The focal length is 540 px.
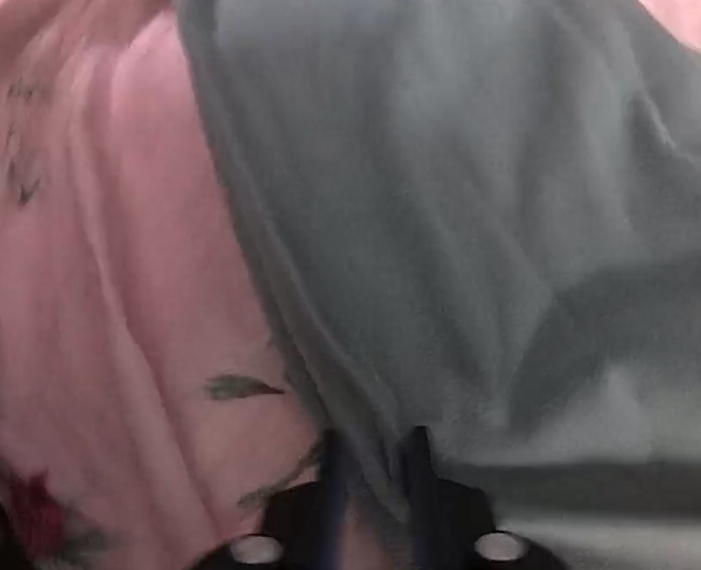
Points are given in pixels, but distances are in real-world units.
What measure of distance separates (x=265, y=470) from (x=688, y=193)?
0.129 meters

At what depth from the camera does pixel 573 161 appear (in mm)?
125

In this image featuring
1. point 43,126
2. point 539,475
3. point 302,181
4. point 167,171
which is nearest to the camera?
point 539,475

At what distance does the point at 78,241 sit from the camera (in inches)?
6.14

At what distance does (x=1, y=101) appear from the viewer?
0.192 m

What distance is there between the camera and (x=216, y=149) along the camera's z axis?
14.1cm

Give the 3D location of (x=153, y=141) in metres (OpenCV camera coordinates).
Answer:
(-0.065, -0.047, 0.163)

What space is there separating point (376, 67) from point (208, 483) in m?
0.115

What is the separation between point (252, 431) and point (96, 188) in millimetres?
98

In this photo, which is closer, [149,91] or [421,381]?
[421,381]

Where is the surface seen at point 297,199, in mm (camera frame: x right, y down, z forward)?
(-13, -21, 131)

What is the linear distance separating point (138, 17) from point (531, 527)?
0.224m

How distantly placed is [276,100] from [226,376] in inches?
2.91

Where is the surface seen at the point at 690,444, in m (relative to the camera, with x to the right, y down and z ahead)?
(0.081, 0.038, 0.106)

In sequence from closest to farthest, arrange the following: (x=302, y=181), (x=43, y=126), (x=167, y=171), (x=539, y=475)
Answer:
(x=539, y=475) → (x=302, y=181) → (x=167, y=171) → (x=43, y=126)

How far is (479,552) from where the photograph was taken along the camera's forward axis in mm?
71

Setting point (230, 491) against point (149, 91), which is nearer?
point (230, 491)

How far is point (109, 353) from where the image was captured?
14.0 centimetres

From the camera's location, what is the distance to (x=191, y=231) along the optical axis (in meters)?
0.150

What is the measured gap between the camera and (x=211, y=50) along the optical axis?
148 millimetres

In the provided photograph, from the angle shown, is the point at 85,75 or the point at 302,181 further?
the point at 85,75

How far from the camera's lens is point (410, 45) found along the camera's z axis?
13.6cm

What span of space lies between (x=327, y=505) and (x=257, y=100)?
10.5 cm
